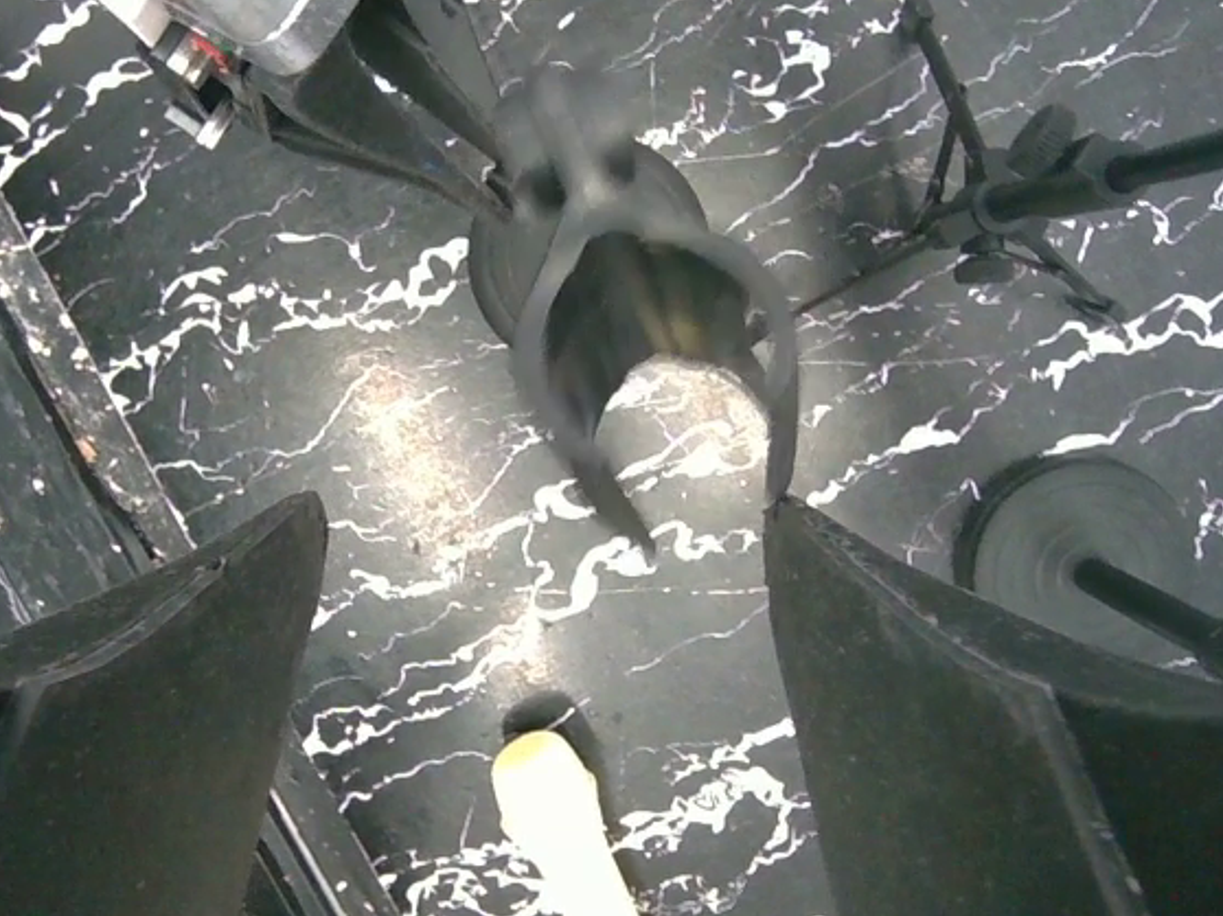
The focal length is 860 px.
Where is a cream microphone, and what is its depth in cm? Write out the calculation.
Location: (544, 787)
Edge pixels: (518, 846), (601, 819)
Span in pixels = √((601 - 518)² + (846 - 819)²) = 87 px
Real span ≈ 4.2 cm
Depth = focal length × real span / span in pixels = 860 × 4.2 / 87 = 41.5 cm
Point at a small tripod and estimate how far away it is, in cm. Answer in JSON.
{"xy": [1057, 174], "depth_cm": 25.8}
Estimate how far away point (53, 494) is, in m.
0.45
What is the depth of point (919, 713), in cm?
8.7
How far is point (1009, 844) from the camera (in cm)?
7.0
